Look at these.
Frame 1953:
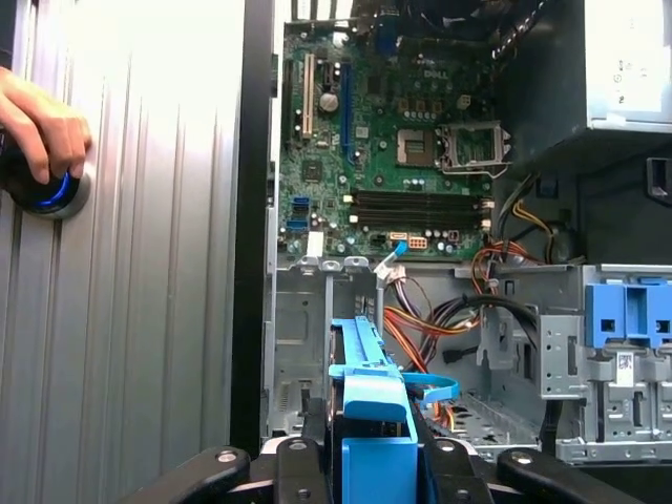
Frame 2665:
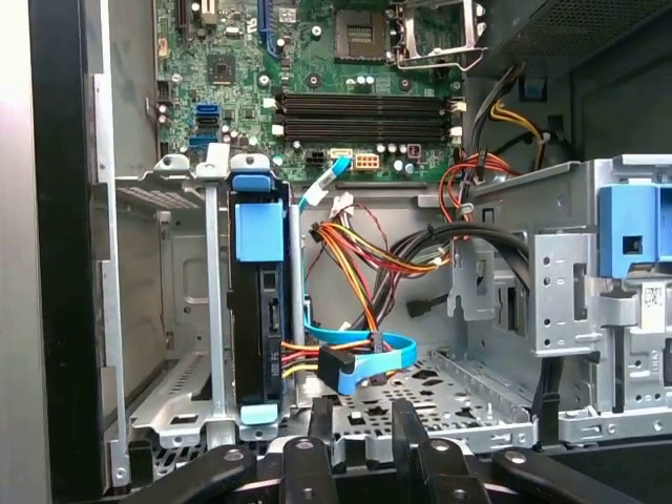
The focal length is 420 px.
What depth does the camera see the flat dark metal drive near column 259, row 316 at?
7.7 inches
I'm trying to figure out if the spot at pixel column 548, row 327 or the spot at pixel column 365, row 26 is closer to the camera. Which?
The spot at pixel column 548, row 327
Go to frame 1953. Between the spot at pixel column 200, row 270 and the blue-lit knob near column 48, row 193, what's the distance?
6.3 inches
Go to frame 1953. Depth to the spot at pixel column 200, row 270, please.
17.4 inches
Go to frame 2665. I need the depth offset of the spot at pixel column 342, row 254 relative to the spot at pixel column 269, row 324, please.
3.4 inches
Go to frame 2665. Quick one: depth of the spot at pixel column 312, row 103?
12.8 inches
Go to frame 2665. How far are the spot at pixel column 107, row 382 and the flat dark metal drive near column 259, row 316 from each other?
2.7 inches
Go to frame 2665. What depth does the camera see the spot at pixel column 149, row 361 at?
10.7 inches
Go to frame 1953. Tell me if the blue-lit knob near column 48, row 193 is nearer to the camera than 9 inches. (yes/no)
No
